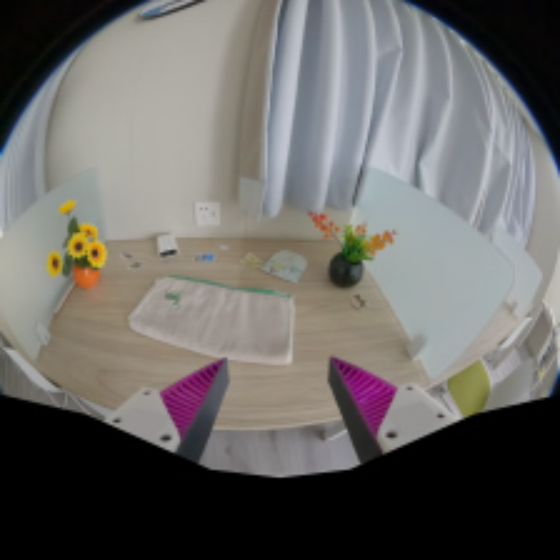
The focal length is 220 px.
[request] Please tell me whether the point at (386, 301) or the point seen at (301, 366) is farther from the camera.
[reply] the point at (386, 301)
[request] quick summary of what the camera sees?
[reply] Two gripper fingers with magenta ridged pads face a wooden desk holding a pale cloth, sunflowers in an orange pot, a dark vase of orange flowers and some small items, with a wall and light curtains behind.
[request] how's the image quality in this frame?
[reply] It's evenly lit but low-res and a bit soft, with fisheye distortion and black corners.
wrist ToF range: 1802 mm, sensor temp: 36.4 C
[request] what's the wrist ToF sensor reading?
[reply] The wrist ToF reads 1802 mm.
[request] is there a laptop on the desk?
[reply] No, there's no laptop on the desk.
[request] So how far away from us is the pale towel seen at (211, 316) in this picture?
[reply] 45.9 centimeters
